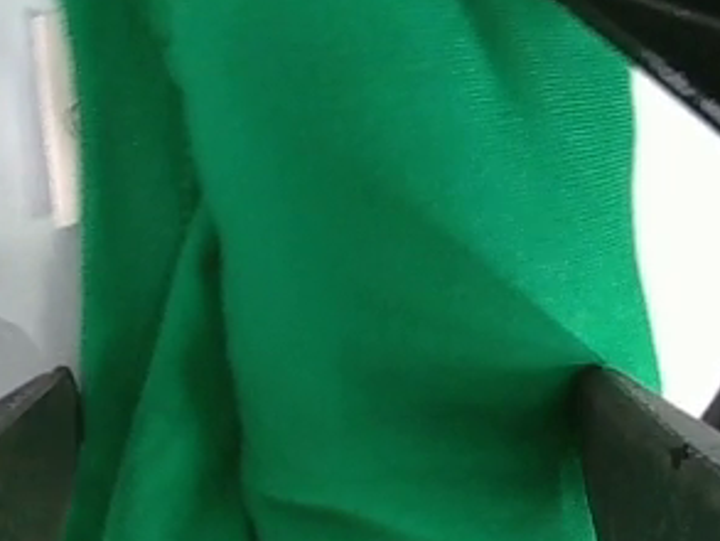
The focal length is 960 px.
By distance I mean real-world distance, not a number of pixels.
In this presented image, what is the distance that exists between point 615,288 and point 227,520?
0.073m

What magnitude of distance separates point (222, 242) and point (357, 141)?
27mm

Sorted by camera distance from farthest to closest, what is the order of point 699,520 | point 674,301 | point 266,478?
1. point 674,301
2. point 266,478
3. point 699,520

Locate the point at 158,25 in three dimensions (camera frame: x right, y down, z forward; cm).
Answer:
(-3.0, -3.6, 14.1)

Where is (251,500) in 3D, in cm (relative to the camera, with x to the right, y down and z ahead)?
(-1.8, 3.7, 15.6)

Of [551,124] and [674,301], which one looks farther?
[674,301]

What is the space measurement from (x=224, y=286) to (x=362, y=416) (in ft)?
0.094

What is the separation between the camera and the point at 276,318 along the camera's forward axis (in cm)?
14.0

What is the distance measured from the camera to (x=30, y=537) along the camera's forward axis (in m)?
0.125

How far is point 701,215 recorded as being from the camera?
224 mm

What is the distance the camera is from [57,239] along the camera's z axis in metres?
0.147

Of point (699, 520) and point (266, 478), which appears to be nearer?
point (699, 520)

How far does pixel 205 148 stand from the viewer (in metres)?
0.136

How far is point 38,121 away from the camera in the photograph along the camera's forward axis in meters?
0.141

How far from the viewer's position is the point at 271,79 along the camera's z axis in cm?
12.8

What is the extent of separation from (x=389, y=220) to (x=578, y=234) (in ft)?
0.094

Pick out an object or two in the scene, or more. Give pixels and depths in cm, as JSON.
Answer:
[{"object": "white label", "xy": [50, 114], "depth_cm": 14.1}]

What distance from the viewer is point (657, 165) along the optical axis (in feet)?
0.696
